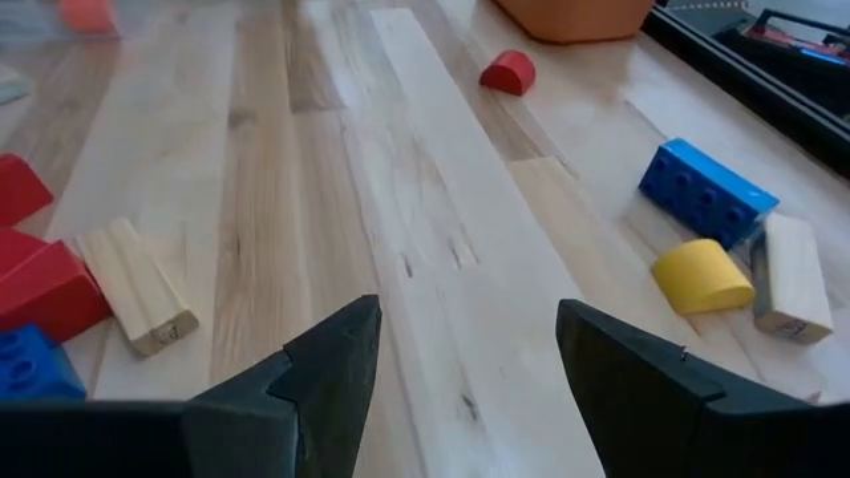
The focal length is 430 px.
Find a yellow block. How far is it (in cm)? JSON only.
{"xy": [704, 284], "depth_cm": 20.5}
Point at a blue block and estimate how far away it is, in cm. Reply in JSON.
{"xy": [709, 198], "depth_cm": 23.5}
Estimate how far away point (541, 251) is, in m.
0.23
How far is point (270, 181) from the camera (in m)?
0.26
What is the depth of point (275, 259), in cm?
22.1
